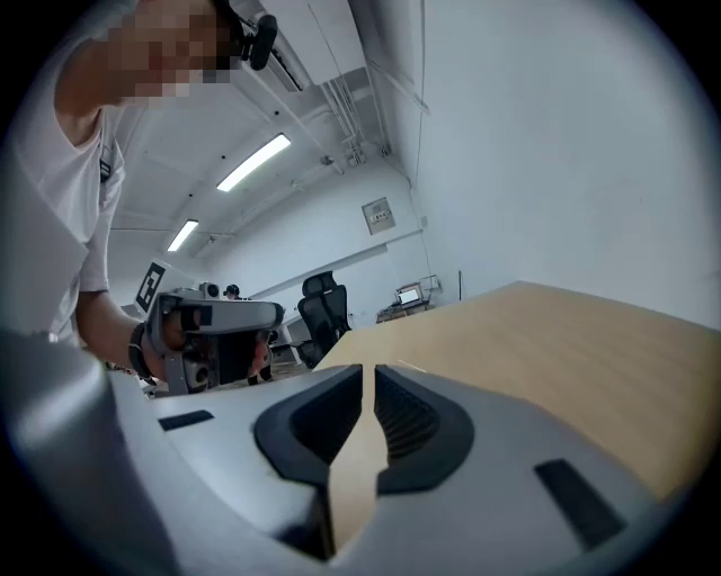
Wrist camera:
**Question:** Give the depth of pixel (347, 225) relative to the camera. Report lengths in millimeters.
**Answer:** 2573

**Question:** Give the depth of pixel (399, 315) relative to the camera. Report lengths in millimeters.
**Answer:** 2405

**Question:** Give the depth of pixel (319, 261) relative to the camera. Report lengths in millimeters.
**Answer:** 2783

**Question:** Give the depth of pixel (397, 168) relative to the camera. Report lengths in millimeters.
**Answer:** 2246

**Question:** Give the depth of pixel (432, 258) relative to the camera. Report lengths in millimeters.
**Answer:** 2401

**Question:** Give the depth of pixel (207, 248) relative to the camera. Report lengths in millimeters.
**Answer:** 3200

